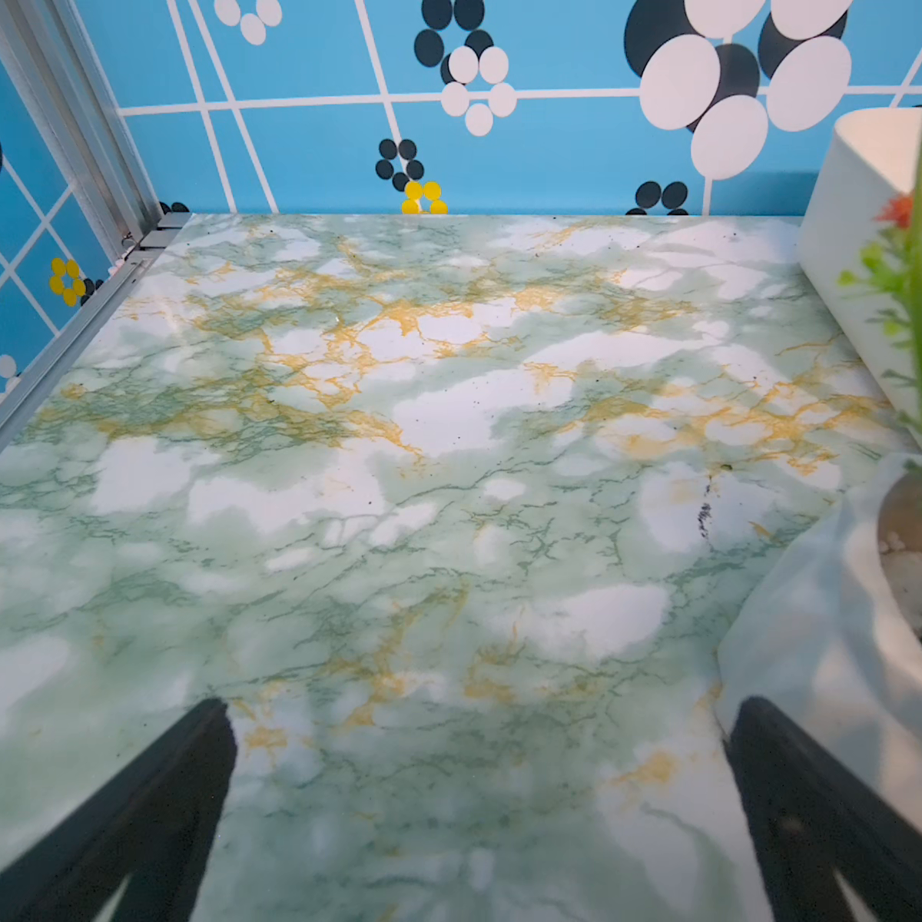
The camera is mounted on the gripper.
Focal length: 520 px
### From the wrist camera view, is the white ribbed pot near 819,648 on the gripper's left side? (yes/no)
no

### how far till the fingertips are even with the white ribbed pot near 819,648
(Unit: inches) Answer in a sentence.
Depth-wise, along the approach, the white ribbed pot near 819,648 lies in front of the fingers by 1.0 inches.

